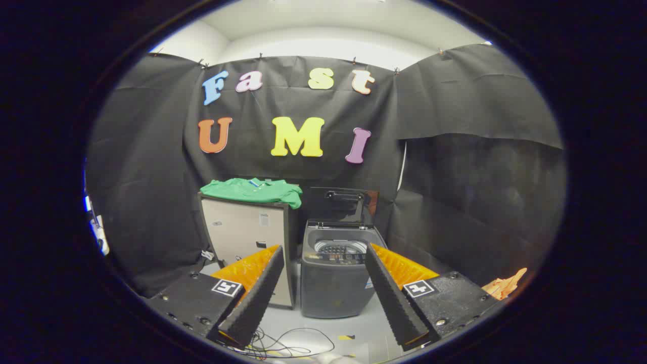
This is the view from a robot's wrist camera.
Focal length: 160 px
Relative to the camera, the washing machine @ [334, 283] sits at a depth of 0.58 meters.
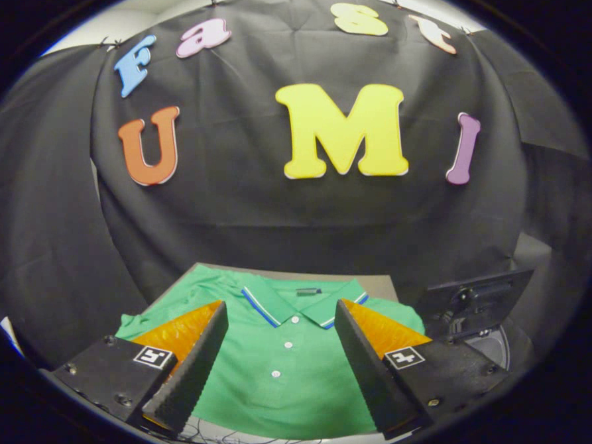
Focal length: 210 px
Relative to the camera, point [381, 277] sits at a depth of 0.34 meters.
